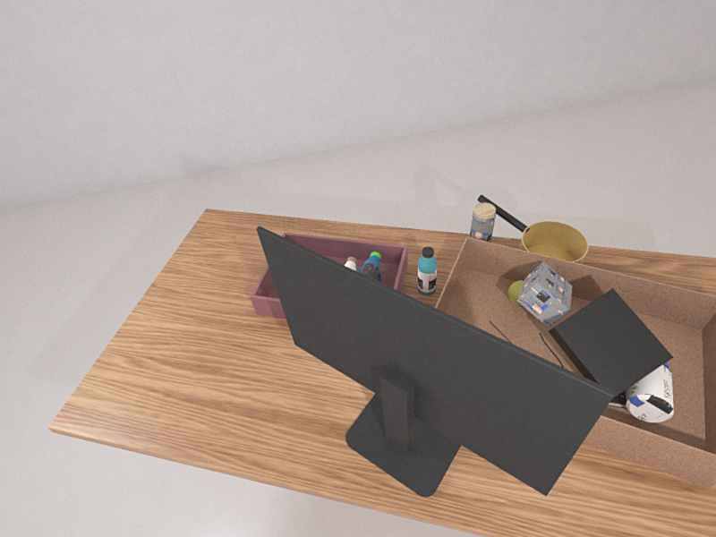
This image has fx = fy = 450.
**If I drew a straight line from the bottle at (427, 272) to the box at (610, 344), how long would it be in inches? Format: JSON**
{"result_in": 17.6}

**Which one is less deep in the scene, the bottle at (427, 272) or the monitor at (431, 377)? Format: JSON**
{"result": "monitor"}

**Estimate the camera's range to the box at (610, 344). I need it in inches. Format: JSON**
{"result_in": 36.7}

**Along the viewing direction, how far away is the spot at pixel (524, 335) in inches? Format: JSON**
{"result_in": 44.8}

